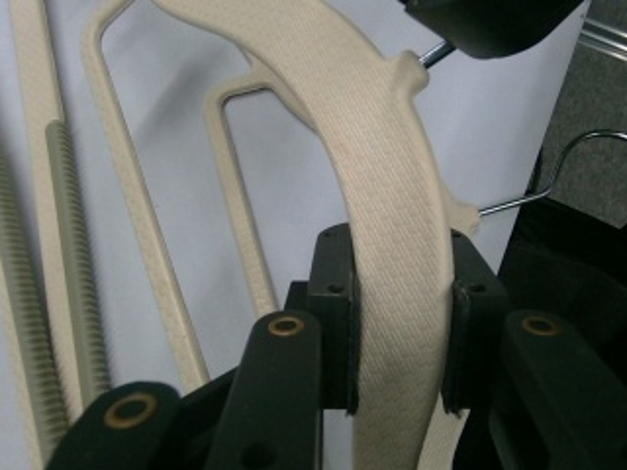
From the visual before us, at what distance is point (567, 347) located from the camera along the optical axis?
0.176ft

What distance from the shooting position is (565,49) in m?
0.160

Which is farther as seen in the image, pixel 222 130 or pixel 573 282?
pixel 573 282

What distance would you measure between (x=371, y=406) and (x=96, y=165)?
0.406ft

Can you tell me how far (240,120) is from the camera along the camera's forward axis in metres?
0.153

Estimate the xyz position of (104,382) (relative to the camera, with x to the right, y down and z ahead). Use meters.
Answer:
(-0.058, 0.041, 0.123)

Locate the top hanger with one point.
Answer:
(381, 167)

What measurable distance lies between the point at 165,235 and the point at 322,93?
0.275ft

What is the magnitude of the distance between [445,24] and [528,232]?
26.5 centimetres

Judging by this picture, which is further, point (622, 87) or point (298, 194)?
point (622, 87)

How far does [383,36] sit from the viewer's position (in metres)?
0.164

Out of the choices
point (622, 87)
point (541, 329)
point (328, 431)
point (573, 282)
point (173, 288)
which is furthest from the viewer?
point (622, 87)

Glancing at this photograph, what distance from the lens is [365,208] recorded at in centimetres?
7.2

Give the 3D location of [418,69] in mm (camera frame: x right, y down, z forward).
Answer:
(19, -29, 74)

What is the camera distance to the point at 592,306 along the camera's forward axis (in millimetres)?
239

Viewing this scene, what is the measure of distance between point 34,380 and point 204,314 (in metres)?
0.049

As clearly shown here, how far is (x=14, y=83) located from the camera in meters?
0.160

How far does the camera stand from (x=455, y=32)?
0.214ft
